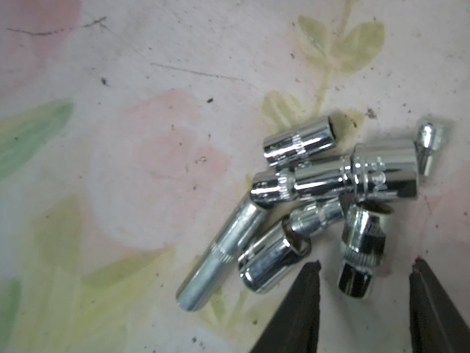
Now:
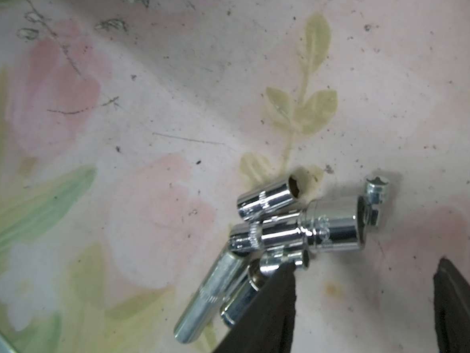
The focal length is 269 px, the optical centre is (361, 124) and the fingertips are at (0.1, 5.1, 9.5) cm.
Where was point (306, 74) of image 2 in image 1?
[349, 2]
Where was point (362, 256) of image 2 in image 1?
[406, 211]
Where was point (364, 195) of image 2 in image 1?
[418, 141]
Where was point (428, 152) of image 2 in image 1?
out of view
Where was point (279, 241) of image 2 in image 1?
[314, 192]
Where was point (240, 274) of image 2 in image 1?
[264, 229]
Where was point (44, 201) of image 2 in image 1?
[0, 142]
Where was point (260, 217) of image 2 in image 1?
[290, 163]
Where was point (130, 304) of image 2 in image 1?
[115, 268]
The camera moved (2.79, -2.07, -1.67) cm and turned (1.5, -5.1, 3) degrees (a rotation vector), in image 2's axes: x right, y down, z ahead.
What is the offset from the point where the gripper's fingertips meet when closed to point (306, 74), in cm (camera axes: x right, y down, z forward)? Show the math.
Same point in image 1: (349, 2)
Lens distortion: small
Without the rotation = (349, 2) rotated by (-1.5, 5.1, -3) degrees = (367, 11)
Disparity in y = 11 − 74 = -63 px
Pixels from centre = 11 − 124 = -113 px
Depth = (focal length × move down − pixels from centre × move ahead) ÷ disparity = (269 × (-2.07) − (-113) × (-1.67)) ÷ (-63) = (-556.83 − 188.71) ÷ (-63) = -745.54 ÷ (-63) = 11.8 cm
Right of the camera ≈ -2.4 cm
Down from the camera ≈ -2.0 cm
From the fingertips = (right, down, depth) − fingertips = (-2.4, -2.0, 11.8) − (0.1, 5.1, 9.5) = (-2.5, -7.1, 2.3) cm
Between the fingers? no
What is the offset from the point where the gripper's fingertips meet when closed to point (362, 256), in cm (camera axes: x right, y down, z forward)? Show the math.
Same point in image 1: (406, 211)
Lens distortion: small
Without the rotation = (406, 211) rotated by (-1.5, 5.1, -3) degrees = (436, 217)
Disparity in x = 436 − 362 = 74 px
Pixels from centre = 436 − 361 = 75 px
Depth = (focal length × move right − pixels from centre × move ahead) ÷ disparity = (269 × 2.79 − 75 × (-1.67)) ÷ 74 = (750.51 − (-125.25)) ÷ 74 = 875.76 ÷ 74 = 11.8 cm
Right of the camera ≈ 0.0 cm
Down from the camera ≈ 5.4 cm
From the fingertips = (right, down, depth) − fingertips = (0.0, 5.4, 11.8) − (0.1, 5.1, 9.5) = (-0.1, 0.3, 2.3) cm
Between the fingers? no
